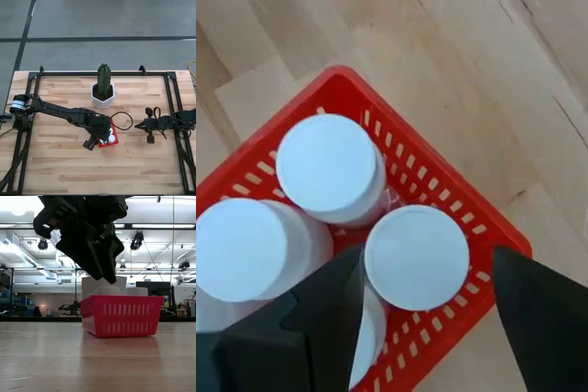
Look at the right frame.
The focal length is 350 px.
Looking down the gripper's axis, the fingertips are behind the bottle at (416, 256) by 0.4 in.
